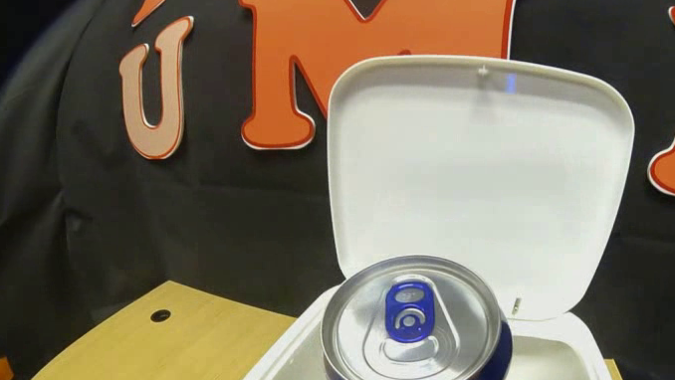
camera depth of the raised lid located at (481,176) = 17.7 centimeters
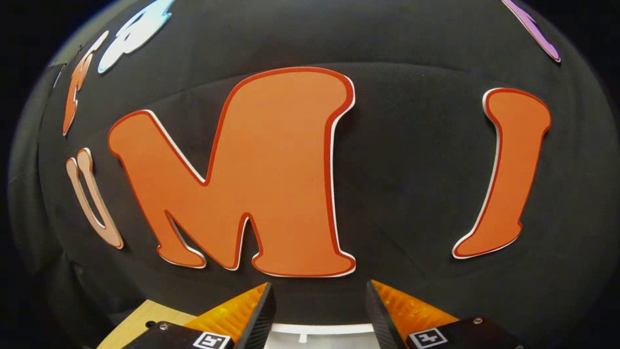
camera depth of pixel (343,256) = 24.3 centimeters
